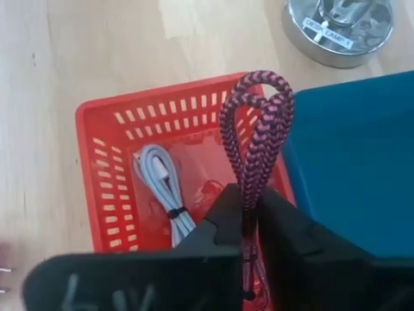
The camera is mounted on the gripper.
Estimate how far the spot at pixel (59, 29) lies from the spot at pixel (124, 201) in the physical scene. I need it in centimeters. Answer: I'd say 15.9 centimeters.
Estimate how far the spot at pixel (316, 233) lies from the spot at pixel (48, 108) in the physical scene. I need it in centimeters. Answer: I'd say 22.5 centimeters.
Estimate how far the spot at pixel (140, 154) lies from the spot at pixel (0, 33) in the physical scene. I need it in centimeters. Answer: I'd say 15.8 centimeters.
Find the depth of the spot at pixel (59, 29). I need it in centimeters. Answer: About 23.9 centimeters.
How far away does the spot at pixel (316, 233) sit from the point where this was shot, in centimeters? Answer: Roughly 6.7 centimeters.
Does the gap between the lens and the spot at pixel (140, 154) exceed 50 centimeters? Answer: No
